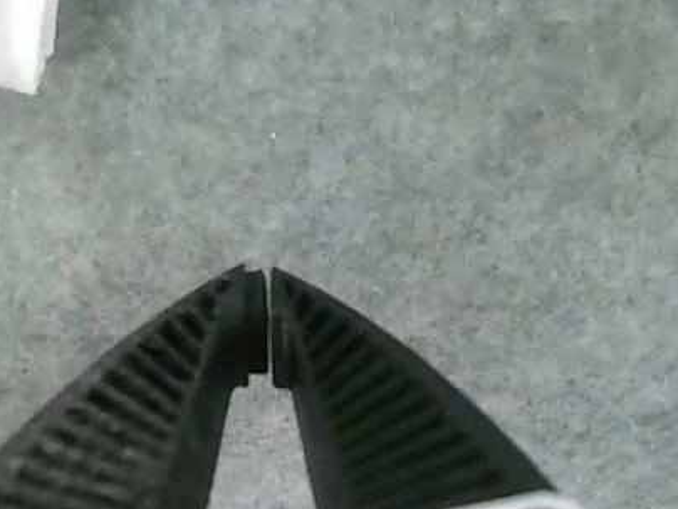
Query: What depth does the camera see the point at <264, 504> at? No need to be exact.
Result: approximately 234 mm
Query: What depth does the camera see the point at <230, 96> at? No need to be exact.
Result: approximately 179 mm
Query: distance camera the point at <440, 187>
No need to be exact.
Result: approximately 195 mm
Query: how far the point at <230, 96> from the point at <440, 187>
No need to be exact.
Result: approximately 58 mm
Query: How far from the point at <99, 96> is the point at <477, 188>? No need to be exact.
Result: approximately 96 mm
